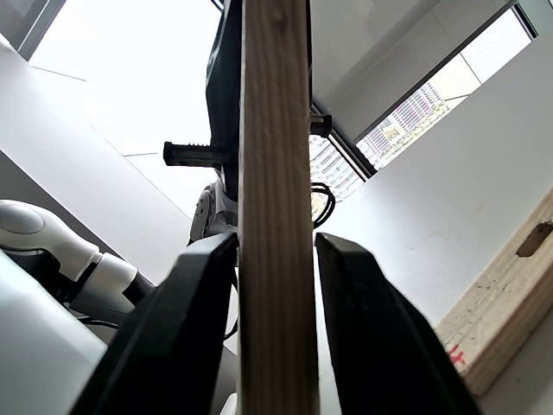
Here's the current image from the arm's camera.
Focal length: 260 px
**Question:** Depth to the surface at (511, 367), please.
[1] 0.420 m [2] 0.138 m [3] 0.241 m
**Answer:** [2] 0.138 m

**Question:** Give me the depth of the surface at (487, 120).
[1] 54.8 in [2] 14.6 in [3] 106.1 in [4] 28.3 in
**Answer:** [2] 14.6 in

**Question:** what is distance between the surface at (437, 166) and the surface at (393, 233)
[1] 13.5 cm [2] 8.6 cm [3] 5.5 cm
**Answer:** [1] 13.5 cm

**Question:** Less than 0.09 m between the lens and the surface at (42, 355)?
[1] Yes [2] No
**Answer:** [2] No

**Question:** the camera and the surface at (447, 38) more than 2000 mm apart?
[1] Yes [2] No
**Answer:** [2] No

